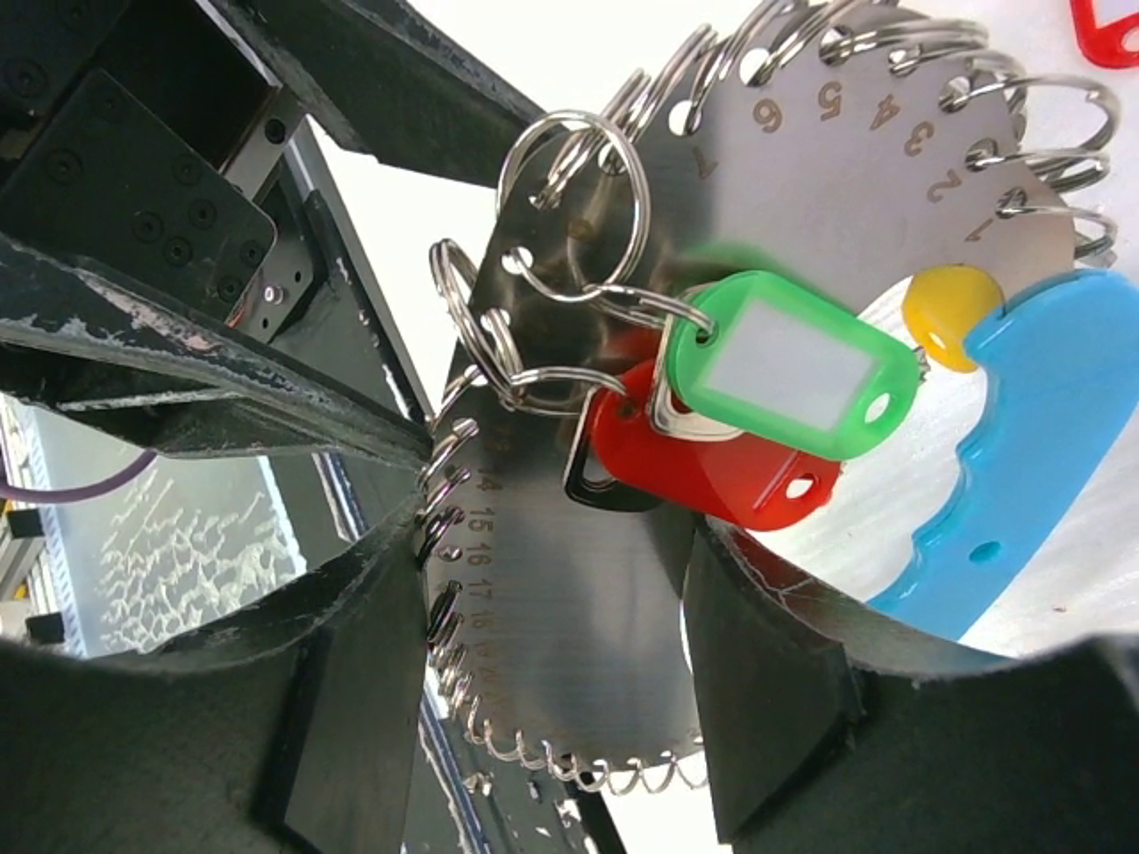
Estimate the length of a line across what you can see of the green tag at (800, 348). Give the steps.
Physical size ≈ 2.2 cm
Opposite edges: (760, 434), (824, 299)
Size in pixels = sqrt((824 - 760)^2 + (434 - 299)^2) = 149 px
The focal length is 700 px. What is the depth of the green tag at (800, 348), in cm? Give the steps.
Distance from the camera = focal length * physical size / size in pixels = 700 * 2.2 / 149 = 10.3 cm
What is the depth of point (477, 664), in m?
0.129
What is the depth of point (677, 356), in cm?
10.1
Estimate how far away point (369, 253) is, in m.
0.345
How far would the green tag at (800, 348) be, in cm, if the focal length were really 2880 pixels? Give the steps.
Distance from the camera = focal length * physical size / size in pixels = 2880 * 2.2 / 149 = 42.5 cm
